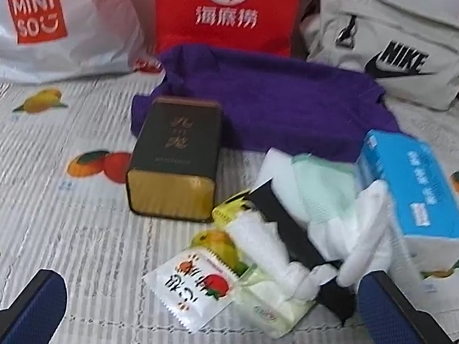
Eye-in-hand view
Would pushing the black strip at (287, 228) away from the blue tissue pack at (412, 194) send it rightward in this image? no
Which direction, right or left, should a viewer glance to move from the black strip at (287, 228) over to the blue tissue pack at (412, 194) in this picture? right
